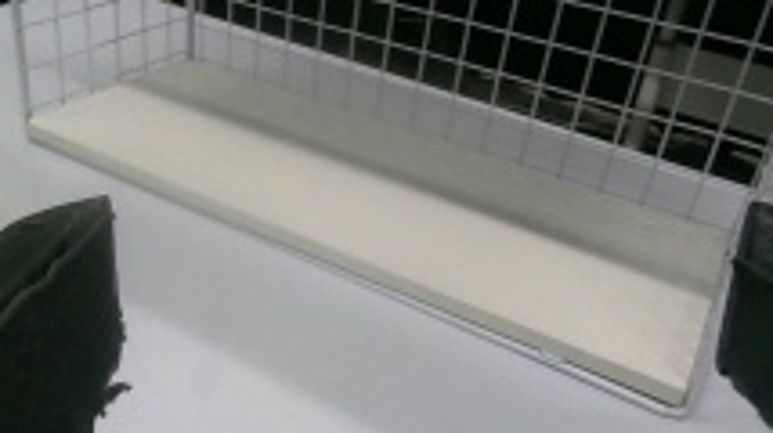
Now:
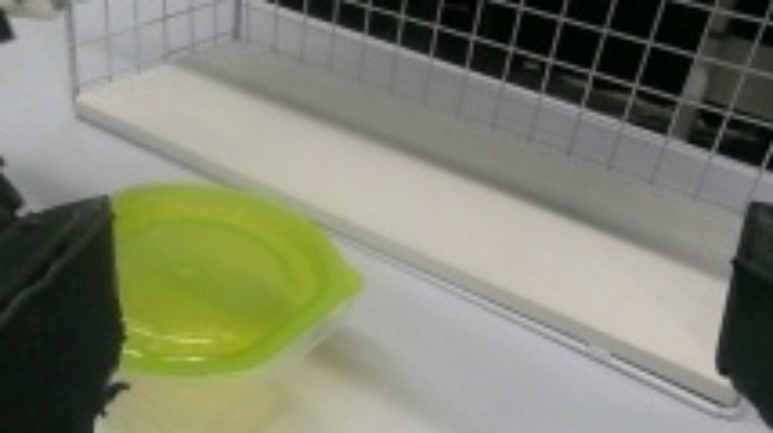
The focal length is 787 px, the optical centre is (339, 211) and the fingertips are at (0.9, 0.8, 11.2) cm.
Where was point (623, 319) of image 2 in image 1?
[576, 325]
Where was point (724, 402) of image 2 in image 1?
[672, 402]
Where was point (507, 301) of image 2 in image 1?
[460, 311]
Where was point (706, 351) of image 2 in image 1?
[656, 355]
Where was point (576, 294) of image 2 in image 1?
[529, 302]
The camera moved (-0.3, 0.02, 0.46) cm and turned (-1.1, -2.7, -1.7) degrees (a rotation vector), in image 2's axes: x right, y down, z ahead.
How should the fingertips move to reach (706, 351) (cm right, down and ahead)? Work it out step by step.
Match in image 1: (656, 355)
Lens distortion: small
Without the rotation = (656, 355) rotated by (1.1, 2.7, 1.7) degrees = (694, 352)
Disparity in x = 694 - 706 = -12 px
Pixels from centre = 694 - 339 = 355 px
Depth = (focal length × move right - pixels from centre × move ahead) / disparity = (787 × (-0.3) - 355 × 0.46) / (-12) = (-236.1 - 163.3) / (-12) = -399.4 / (-12) = 33.3 cm
Right of the camera ≈ 15.6 cm
Down from the camera ≈ 6.0 cm
Offset = (right, down, depth) - fingertips = (15.6, 6.0, 33.3) - (0.9, 0.8, 11.2) = (14.7, 5.2, 22.1) cm
Between the fingers? no
